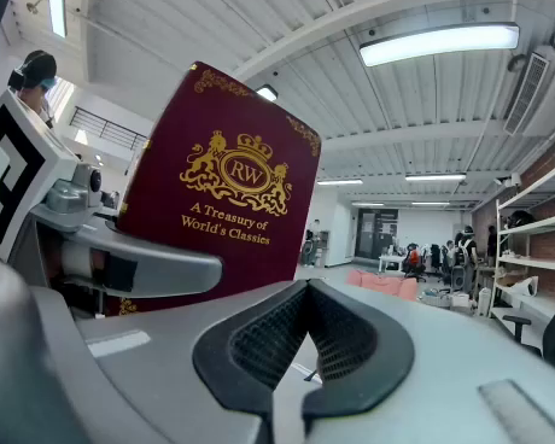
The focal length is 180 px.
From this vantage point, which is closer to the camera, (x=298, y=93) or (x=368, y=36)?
(x=368, y=36)

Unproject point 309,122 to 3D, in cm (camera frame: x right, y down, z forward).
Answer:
(44.4, -146.1, 239.8)

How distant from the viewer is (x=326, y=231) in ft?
18.24

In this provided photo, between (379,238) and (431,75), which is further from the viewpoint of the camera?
(379,238)

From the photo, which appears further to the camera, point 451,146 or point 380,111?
point 451,146

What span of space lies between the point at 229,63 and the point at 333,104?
1335mm

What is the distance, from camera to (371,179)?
4.14m

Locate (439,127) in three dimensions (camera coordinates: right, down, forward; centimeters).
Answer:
(219.5, -123.2, 166.9)

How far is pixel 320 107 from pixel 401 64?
113.4 centimetres

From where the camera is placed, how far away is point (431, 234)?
4576mm

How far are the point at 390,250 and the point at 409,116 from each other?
4093mm

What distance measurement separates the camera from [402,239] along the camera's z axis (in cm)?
516.5

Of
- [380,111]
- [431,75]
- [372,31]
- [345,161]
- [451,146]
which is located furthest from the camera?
[345,161]

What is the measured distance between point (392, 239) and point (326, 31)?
19.747 feet

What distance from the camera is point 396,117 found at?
1.92 meters

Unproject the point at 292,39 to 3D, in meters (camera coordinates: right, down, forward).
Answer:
(0.063, -1.462, 1.036)

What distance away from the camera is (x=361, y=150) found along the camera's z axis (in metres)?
2.93

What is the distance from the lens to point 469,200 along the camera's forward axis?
3.66m

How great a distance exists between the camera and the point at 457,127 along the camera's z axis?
4.919 feet

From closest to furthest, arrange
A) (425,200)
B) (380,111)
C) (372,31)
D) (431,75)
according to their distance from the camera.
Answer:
1. (372,31)
2. (431,75)
3. (380,111)
4. (425,200)

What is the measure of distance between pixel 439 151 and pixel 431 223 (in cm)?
319.1

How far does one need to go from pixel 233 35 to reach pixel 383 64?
1475 mm

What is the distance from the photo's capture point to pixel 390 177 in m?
3.86
